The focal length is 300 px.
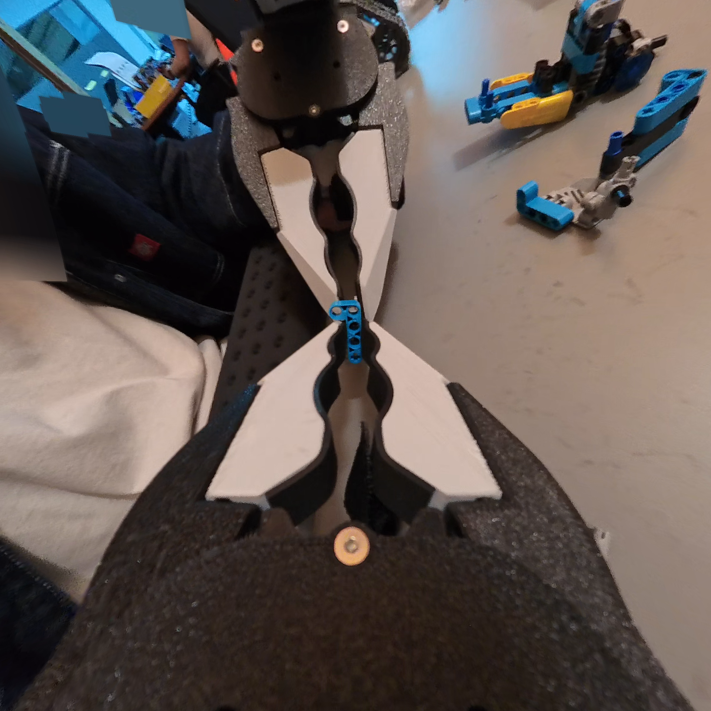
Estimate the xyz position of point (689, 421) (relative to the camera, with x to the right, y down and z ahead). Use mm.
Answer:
(117, 23, 104)

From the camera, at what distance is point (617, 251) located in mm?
140

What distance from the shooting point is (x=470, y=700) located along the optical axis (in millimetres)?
37

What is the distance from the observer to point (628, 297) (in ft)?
0.425

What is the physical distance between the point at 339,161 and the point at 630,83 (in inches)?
6.85

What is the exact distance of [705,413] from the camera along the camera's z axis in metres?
0.103

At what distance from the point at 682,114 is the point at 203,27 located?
330.3cm

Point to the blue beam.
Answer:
(352, 334)

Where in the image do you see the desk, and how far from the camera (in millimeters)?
(538, 346), 141 millimeters

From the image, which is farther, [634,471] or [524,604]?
[634,471]

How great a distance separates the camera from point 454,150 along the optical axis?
234 millimetres

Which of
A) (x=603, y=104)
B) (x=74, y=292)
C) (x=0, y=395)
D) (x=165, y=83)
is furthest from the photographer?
(x=165, y=83)

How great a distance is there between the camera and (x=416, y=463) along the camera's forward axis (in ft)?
0.229

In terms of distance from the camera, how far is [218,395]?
0.232m

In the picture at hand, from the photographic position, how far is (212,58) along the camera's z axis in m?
2.348

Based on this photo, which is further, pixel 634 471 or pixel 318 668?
pixel 634 471

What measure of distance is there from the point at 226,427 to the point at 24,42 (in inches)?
235.65

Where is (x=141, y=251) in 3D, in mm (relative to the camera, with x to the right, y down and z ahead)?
(-227, -111, 317)

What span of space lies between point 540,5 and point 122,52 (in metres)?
6.280
